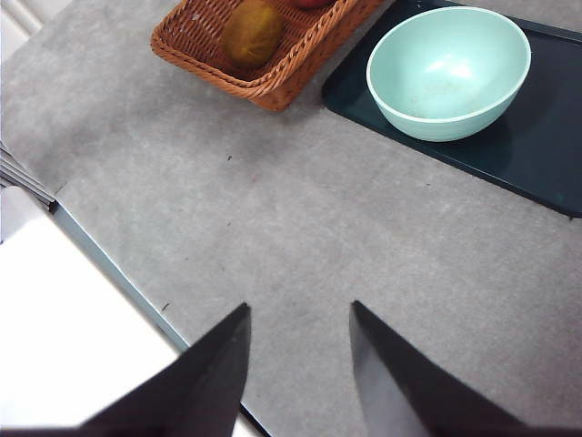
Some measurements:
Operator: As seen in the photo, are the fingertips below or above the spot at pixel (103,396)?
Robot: above
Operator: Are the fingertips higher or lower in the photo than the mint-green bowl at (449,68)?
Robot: lower
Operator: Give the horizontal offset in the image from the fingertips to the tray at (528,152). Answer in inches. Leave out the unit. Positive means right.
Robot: 7.1
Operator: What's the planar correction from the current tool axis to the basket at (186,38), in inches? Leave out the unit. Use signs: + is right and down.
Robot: [-5.0, -3.6]
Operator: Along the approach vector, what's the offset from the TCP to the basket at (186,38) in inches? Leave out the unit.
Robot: 16.1
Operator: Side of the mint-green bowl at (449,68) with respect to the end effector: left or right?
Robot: right
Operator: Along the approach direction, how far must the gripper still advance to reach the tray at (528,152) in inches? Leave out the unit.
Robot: 8.5
